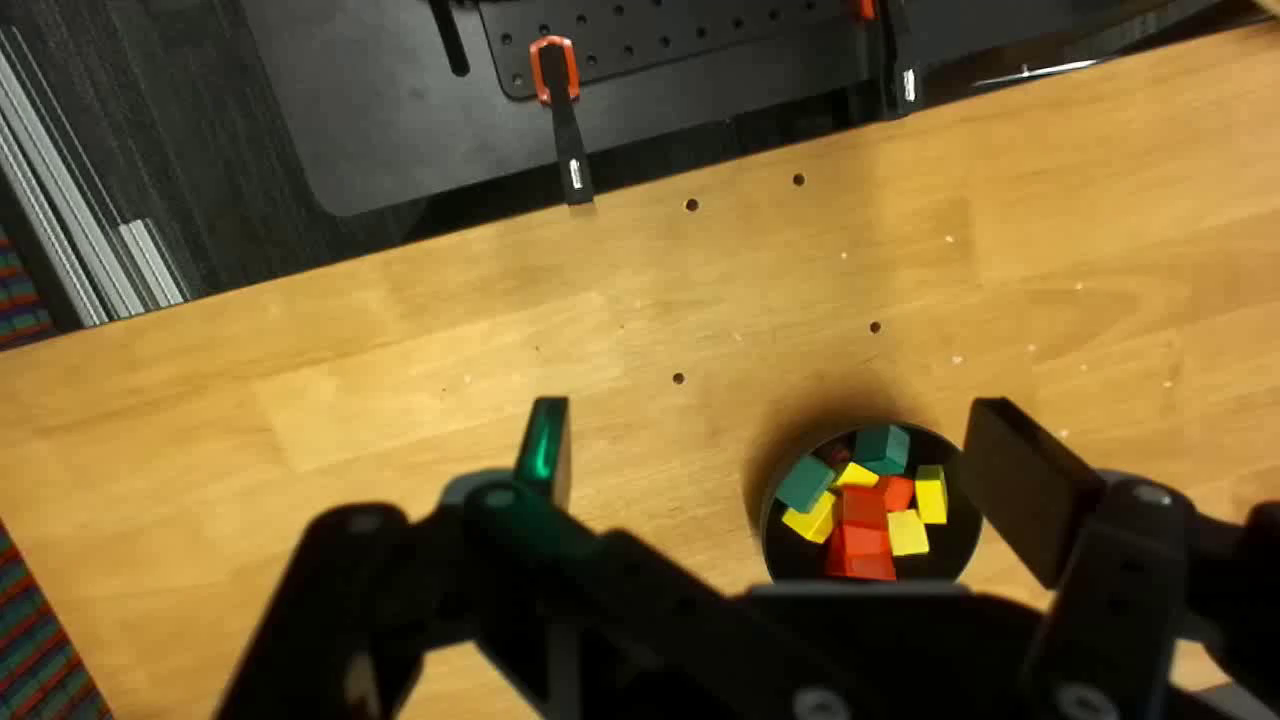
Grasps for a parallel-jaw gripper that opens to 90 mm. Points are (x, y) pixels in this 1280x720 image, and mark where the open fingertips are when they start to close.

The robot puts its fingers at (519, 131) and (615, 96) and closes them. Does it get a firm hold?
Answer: Yes

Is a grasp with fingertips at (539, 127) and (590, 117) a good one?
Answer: Yes

